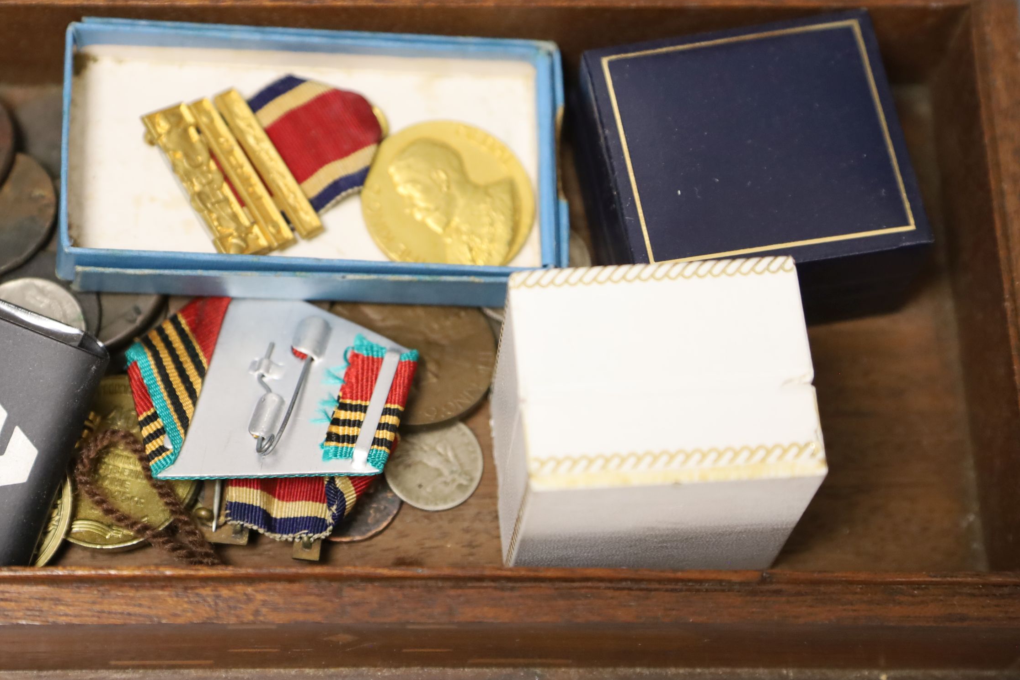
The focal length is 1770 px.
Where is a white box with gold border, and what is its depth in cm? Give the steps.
Location: (655, 416)
Endpoints: (499, 474), (809, 356)
Span in the image = √((809 - 499)² + (474 - 356)²) = 332 px
Real span ≈ 5.5 cm
Depth = focal length × real span / span in the image = 1770 × 5.5 / 332 = 29.3 cm
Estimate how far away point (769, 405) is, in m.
0.289
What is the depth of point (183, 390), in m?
0.333
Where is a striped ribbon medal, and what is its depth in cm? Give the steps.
Location: (267, 497)
Endpoints: (125, 355), (374, 475)
Span in the image = √((374 - 125)² + (475 - 355)²) = 276 px
Real span ≈ 5.2 cm
Depth = focal length × real span / span in the image = 1770 × 5.2 / 276 = 33.3 cm
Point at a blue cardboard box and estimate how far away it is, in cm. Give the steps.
Location: (292, 266)
Endpoints: (66, 171), (555, 167)
Span in the image = √((555 - 66)² + (171 - 167)²) = 489 px
Real span ≈ 9.5 cm
Depth = focal length × real span / span in the image = 1770 × 9.5 / 489 = 34.4 cm
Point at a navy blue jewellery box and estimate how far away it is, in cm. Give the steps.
Location: (755, 156)
Endpoints: (580, 101), (923, 208)
Span in the image = √((923 - 580)² + (208 - 101)²) = 359 px
Real span ≈ 6.8 cm
Depth = focal length × real span / span in the image = 1770 × 6.8 / 359 = 33.5 cm
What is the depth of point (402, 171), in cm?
35.0
